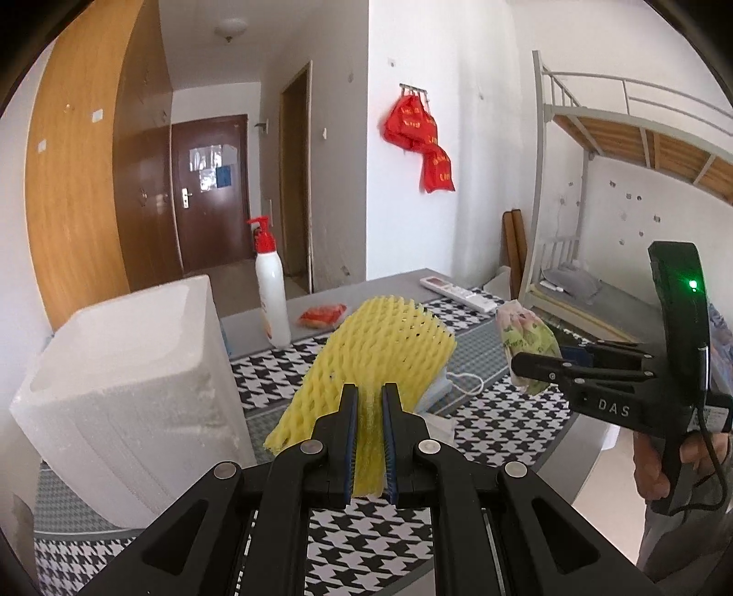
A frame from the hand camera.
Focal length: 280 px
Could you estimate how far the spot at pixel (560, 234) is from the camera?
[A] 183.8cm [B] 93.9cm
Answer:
A
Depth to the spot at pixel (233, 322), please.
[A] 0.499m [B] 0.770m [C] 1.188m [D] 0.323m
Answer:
A
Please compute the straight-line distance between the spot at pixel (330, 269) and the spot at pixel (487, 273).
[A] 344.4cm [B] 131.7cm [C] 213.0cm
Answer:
B
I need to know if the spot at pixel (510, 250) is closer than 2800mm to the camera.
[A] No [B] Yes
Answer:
B
